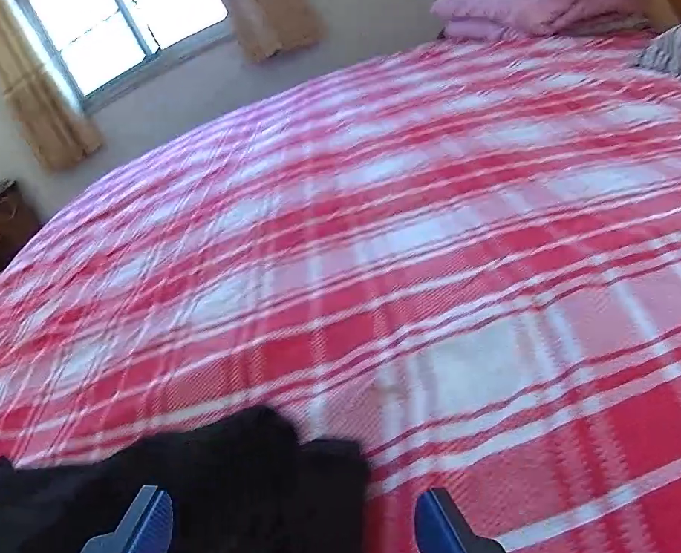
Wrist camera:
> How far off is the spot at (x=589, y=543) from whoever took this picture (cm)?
Estimated at 10.9 cm.
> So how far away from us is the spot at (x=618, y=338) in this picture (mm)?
About 171 mm.
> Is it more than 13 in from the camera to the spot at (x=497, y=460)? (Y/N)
N
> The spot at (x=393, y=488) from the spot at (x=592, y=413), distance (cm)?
I'd say 8.4 cm.
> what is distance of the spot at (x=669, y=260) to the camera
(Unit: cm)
I'd say 19.8 cm.
